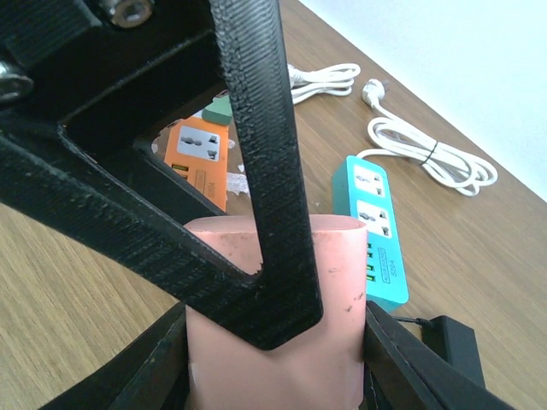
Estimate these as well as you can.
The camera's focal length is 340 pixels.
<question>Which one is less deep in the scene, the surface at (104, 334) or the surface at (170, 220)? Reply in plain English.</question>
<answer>The nearer to the camera, of the surface at (104, 334) and the surface at (170, 220), is the surface at (170, 220).</answer>
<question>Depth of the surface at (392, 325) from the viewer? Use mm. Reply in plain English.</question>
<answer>The camera is separated from the surface at (392, 325) by 74 millimetres.</answer>
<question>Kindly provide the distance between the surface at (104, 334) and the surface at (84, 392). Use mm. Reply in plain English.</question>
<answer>The distance from the surface at (104, 334) to the surface at (84, 392) is 166 millimetres.</answer>
